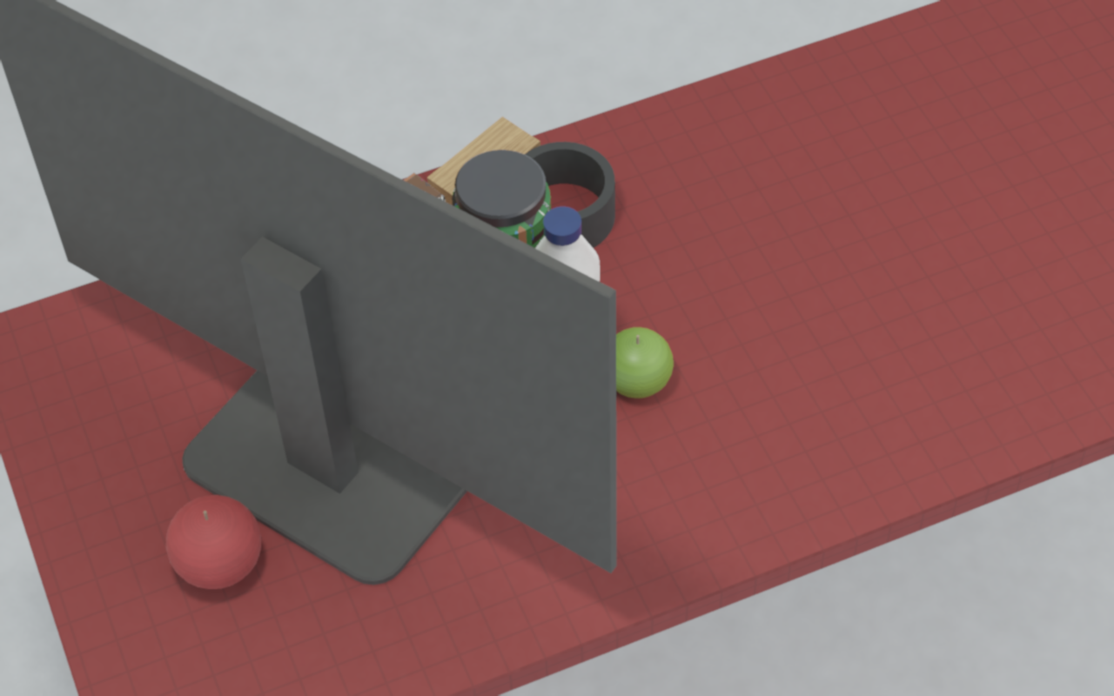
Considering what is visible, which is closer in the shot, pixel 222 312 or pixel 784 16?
pixel 222 312

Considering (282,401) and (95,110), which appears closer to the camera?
(95,110)

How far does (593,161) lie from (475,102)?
1.133m

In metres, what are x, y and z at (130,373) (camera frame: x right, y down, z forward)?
(-0.368, 0.022, 1.830)

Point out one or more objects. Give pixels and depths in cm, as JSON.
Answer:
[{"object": "monitor", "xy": [325, 307], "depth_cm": 156.7}]

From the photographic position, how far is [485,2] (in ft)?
10.267

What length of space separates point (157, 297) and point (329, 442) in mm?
201

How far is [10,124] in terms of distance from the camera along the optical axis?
3.007m

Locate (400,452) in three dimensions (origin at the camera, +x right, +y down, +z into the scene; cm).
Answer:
(-13.0, 8.7, 176.3)

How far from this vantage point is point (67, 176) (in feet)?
5.523

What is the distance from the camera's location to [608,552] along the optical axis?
1.588m

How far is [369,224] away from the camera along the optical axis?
1.450 meters

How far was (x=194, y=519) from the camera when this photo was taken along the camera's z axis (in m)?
1.660

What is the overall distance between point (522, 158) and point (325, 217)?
0.338m

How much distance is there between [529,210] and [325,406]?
24.9 centimetres

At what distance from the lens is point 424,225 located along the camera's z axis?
140.7cm

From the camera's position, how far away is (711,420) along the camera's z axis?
1.786m

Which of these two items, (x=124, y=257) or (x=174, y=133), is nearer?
(x=174, y=133)
